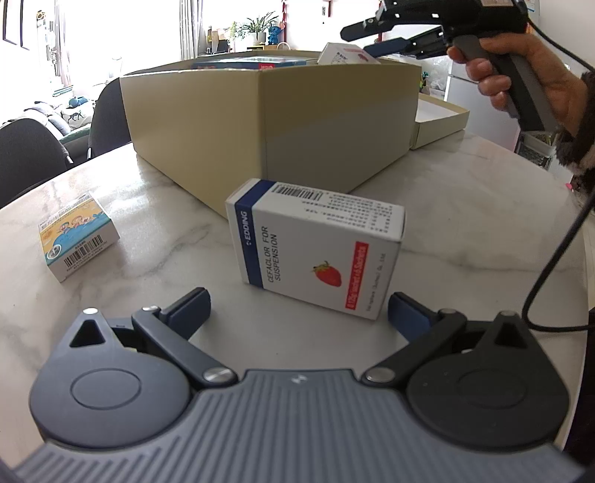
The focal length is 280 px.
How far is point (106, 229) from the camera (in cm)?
17.7
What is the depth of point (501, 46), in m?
0.157
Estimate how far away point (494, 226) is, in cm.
22.0
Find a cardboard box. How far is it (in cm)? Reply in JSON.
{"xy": [319, 126], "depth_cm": 16.7}
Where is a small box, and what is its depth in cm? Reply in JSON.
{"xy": [327, 249], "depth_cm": 12.3}
